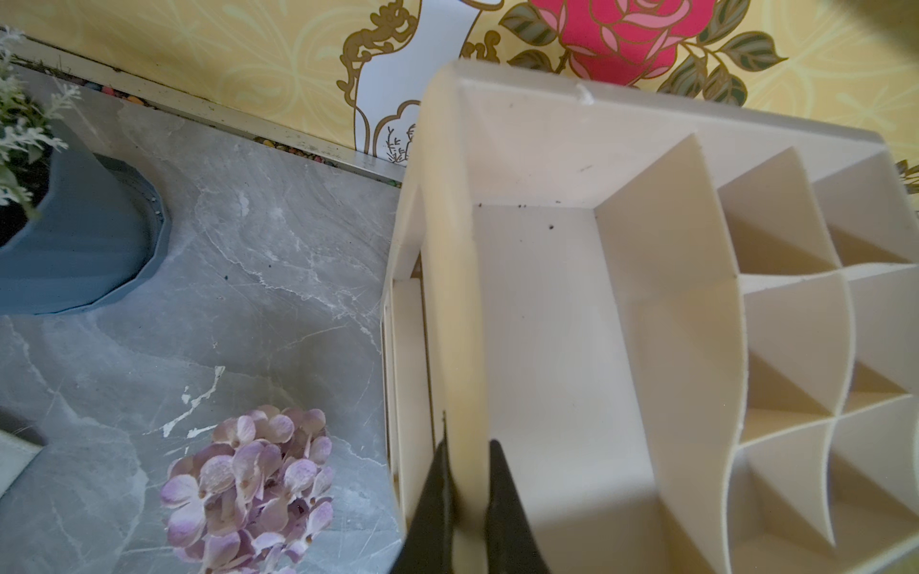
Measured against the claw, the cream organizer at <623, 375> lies right.
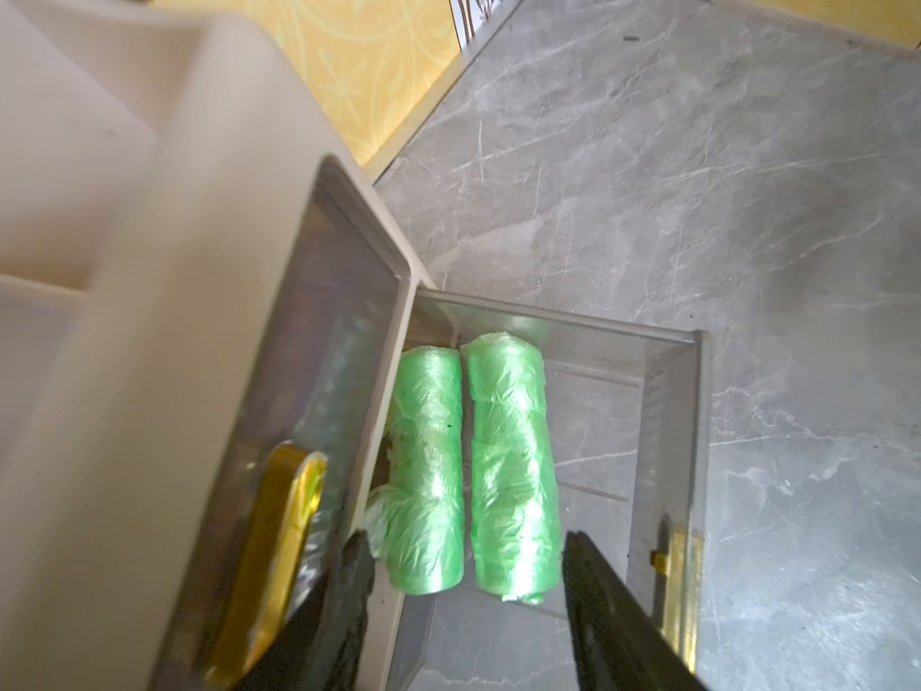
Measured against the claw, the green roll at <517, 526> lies right.
